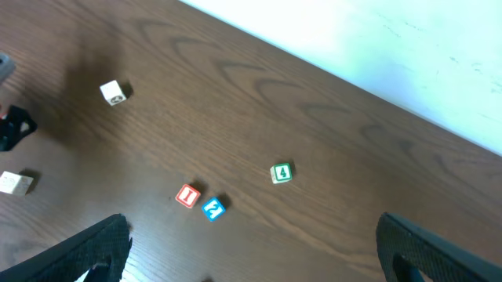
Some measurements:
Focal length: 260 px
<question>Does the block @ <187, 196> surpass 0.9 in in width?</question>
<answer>Yes</answer>
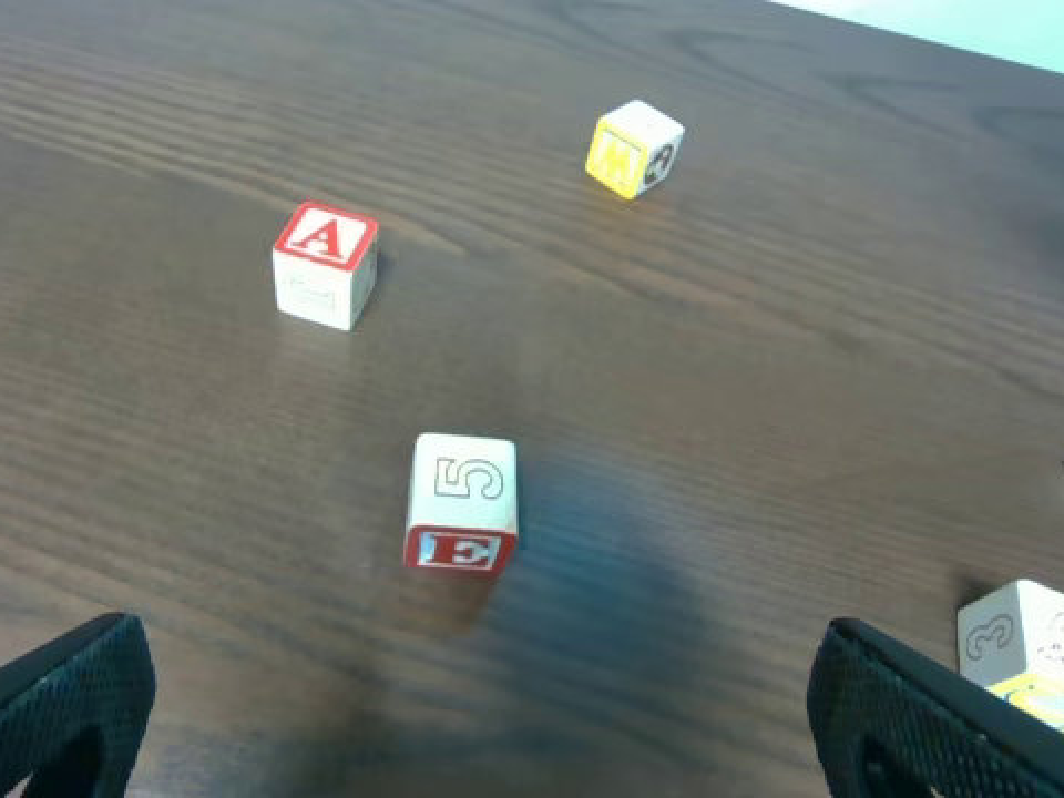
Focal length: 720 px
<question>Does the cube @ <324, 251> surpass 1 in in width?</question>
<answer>Yes</answer>
